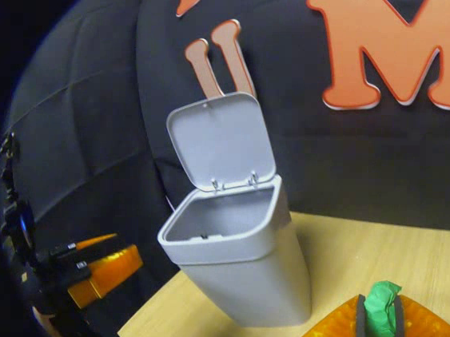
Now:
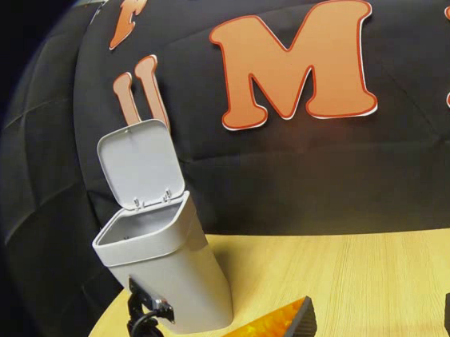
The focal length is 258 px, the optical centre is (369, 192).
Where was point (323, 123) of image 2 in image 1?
[445, 113]
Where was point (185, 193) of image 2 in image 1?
[275, 178]
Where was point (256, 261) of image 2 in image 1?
[341, 248]
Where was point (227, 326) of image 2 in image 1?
[306, 321]
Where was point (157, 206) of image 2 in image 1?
[240, 189]
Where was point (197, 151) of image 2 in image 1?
[288, 126]
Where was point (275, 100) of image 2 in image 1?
[391, 80]
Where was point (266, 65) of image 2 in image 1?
[382, 38]
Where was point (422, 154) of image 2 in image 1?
out of view
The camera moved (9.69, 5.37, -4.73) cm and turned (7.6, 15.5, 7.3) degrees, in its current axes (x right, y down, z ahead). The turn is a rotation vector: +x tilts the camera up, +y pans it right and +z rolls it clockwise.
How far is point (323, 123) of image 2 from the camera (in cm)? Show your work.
Same point in image 1: (445, 113)
Lens distortion: too large to triangulate
Depth by eye ≈ 52.9 cm
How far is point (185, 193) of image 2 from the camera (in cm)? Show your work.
Same point in image 1: (275, 178)
Lens distortion: too large to triangulate
Depth by eye ≈ 44.4 cm
